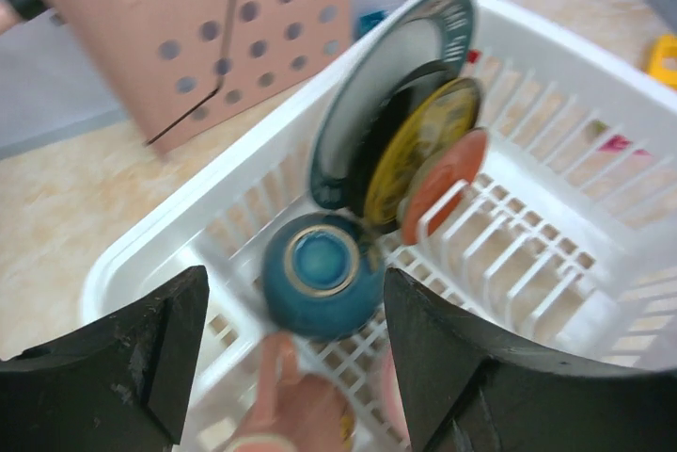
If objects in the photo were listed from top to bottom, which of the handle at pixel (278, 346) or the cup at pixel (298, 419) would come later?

the cup

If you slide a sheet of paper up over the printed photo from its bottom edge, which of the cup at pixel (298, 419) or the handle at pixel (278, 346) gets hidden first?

the cup

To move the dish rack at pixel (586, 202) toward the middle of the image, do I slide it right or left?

left

